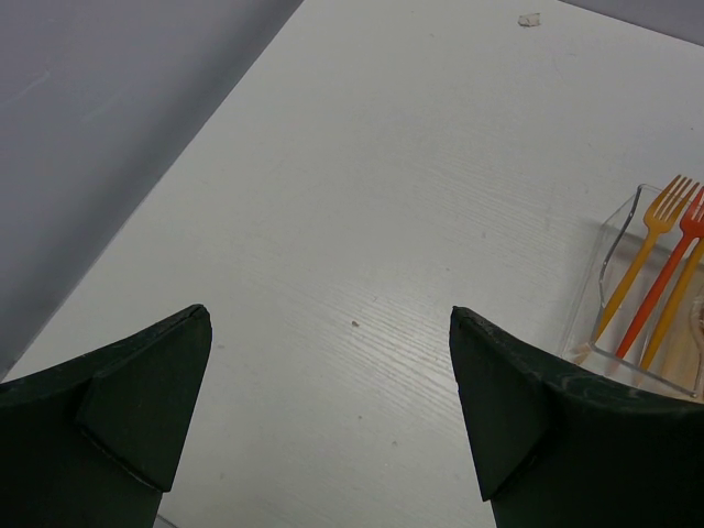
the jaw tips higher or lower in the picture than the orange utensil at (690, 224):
lower
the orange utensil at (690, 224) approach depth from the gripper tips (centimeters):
17
